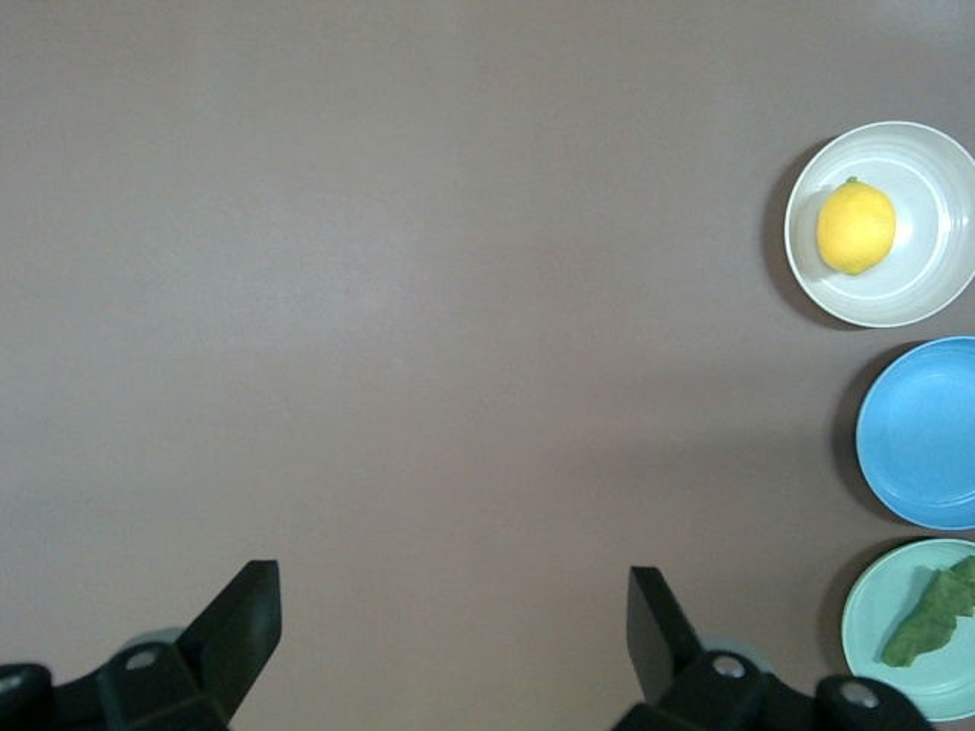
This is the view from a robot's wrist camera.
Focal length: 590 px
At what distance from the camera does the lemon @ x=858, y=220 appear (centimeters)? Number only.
53.4
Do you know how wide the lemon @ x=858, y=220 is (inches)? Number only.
2.7
